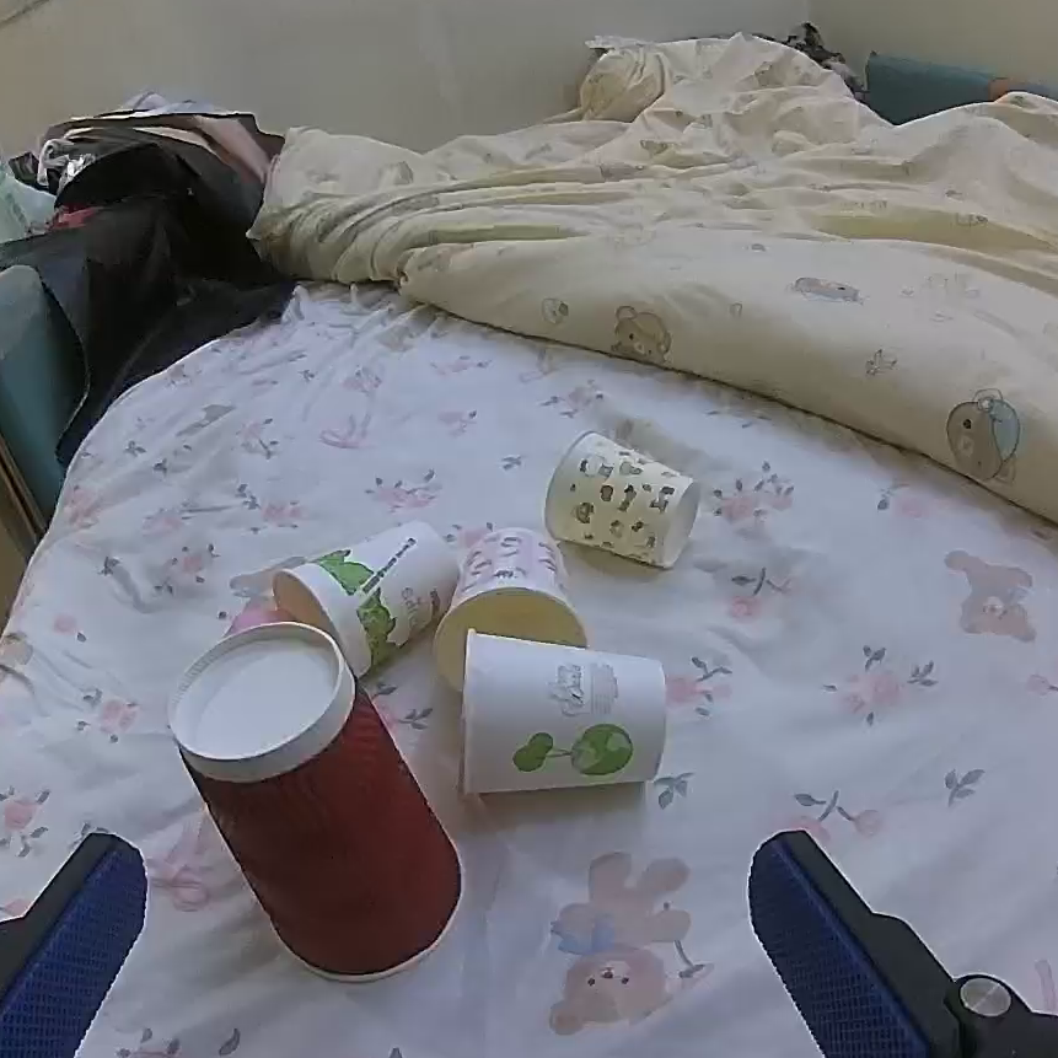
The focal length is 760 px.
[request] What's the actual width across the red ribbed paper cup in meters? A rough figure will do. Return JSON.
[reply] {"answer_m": 0.06}
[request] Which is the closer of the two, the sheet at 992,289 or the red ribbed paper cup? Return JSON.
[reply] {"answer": "red ribbed paper cup"}
